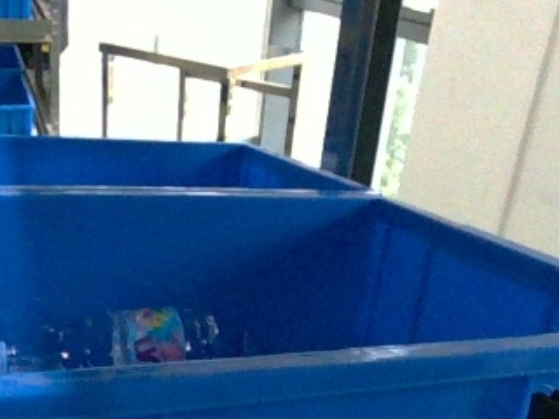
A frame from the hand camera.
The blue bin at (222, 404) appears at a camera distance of 28.1 centimetres.
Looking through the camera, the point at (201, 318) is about 61.0 centimetres away.
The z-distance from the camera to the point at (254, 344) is 70.4 centimetres.
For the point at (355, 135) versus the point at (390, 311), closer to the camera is the point at (390, 311).
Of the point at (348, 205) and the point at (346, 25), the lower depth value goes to the point at (348, 205).
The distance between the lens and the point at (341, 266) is 72.6 centimetres.
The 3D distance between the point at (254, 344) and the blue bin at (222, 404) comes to 42.6 centimetres.
